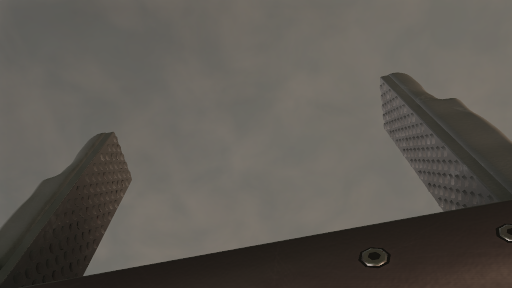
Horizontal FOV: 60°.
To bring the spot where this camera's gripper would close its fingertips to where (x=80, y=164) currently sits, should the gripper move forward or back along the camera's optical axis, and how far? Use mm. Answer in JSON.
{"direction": "back", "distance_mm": 28}

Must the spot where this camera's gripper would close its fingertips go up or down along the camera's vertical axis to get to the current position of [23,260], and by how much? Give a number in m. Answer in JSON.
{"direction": "down", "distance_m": 0.035}

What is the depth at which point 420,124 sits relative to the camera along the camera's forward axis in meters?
0.132

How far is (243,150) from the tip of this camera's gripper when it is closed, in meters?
0.148

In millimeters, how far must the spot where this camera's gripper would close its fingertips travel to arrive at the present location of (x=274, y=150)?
149

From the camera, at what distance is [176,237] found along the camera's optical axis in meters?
0.366

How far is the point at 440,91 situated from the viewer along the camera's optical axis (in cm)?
31.4

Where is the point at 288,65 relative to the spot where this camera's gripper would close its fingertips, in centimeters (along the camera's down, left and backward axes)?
(-4.9, -2.5, -12.0)

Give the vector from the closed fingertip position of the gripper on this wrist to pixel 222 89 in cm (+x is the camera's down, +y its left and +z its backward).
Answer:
(-3.3, 2.1, -12.7)

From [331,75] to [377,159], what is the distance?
7.7cm

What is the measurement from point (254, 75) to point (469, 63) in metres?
0.150

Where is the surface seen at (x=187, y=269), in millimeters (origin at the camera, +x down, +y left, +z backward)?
(21, 12, -74)

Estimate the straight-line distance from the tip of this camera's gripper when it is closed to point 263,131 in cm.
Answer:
14.1

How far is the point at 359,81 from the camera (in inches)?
12.25

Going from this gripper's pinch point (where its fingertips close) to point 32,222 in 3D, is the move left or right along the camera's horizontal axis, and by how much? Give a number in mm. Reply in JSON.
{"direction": "left", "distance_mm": 60}

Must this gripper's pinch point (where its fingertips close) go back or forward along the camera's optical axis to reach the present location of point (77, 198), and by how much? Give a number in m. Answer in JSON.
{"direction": "back", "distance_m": 0.043}

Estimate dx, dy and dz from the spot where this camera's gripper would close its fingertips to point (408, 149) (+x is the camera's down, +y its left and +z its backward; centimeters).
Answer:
(0.8, -5.6, 3.2)

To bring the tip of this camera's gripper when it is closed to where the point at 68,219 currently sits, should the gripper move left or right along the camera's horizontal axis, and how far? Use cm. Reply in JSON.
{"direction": "left", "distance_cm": 5.5}

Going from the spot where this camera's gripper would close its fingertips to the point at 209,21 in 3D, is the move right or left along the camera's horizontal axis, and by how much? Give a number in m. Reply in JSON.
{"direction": "left", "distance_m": 0.028}

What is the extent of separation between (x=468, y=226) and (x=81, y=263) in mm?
114
